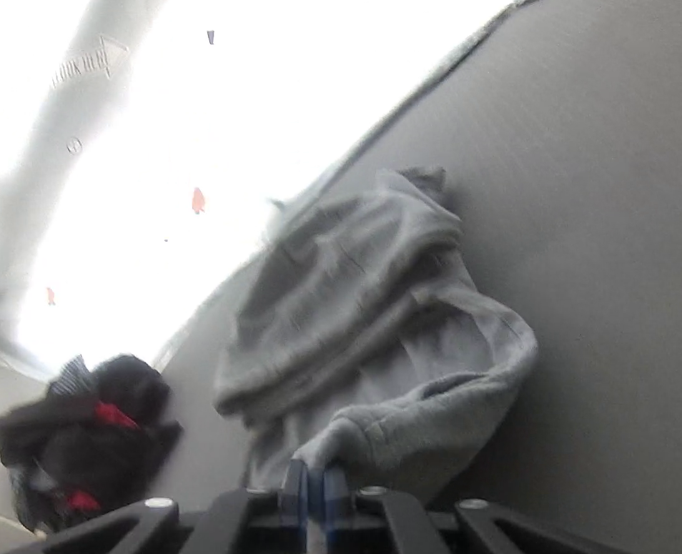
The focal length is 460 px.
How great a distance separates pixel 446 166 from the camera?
19.27 inches

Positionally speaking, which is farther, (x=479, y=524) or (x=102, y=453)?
(x=102, y=453)

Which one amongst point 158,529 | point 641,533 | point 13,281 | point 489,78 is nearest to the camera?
point 158,529

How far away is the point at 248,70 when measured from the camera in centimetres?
63.0

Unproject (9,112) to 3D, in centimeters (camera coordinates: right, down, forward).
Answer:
(-58.2, -32.8, 64.6)

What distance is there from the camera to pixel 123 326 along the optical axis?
101.7cm

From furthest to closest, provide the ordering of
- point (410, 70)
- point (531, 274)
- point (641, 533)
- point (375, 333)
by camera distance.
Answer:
point (410, 70)
point (375, 333)
point (531, 274)
point (641, 533)

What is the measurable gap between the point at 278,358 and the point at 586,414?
0.279 meters

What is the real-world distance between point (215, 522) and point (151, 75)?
71.0 cm

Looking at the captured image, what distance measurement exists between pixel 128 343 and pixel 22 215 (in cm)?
42.1

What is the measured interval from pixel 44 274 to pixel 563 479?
41.48 inches

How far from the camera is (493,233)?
0.365 m

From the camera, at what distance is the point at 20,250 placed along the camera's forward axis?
0.853 m

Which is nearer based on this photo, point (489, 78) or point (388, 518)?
point (388, 518)

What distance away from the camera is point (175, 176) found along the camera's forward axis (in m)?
0.746

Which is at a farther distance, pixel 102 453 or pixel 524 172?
pixel 102 453

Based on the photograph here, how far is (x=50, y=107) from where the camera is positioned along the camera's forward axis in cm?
65.3

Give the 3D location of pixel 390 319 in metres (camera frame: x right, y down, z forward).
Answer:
(0.037, 0.032, 0.351)

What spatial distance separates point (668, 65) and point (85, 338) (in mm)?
1222

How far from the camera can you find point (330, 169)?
2.562 ft

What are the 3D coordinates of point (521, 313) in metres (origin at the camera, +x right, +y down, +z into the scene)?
(0.120, 0.021, 0.295)

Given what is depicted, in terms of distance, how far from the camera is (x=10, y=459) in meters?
0.723

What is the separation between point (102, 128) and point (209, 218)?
26.1 cm
